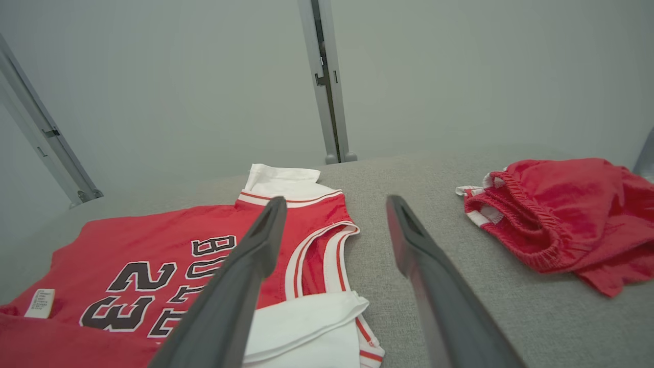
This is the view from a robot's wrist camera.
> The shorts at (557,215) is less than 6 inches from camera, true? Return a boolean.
false
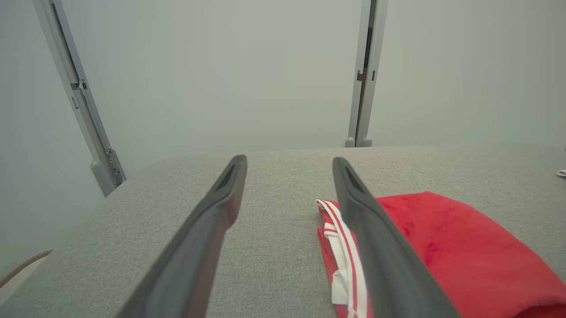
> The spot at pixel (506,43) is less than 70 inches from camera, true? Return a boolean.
true
